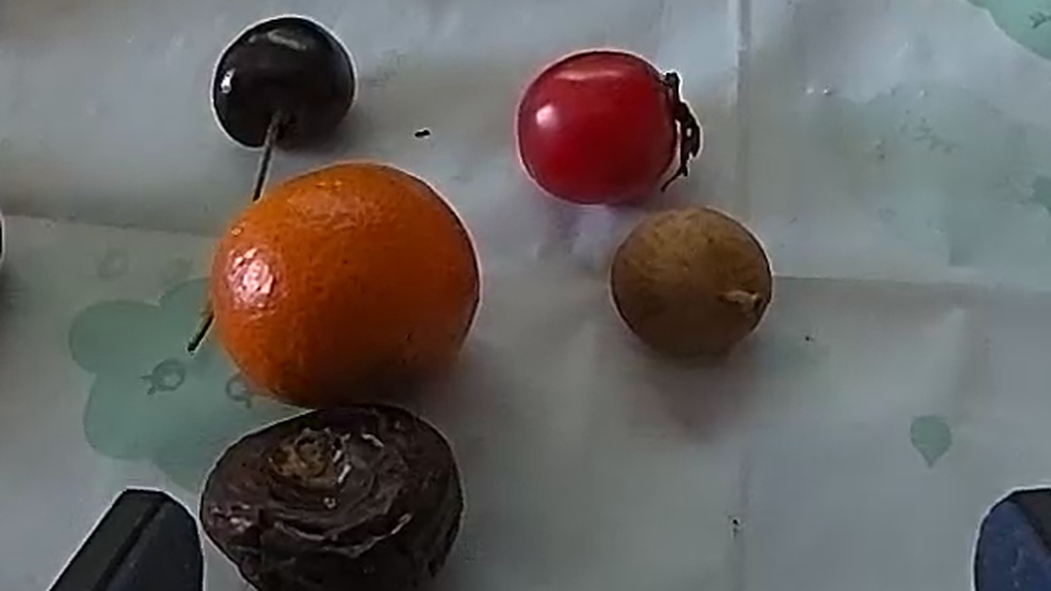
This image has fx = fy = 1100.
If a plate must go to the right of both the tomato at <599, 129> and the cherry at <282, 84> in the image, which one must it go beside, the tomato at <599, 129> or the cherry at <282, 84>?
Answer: the tomato
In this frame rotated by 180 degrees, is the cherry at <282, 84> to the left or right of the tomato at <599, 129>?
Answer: right
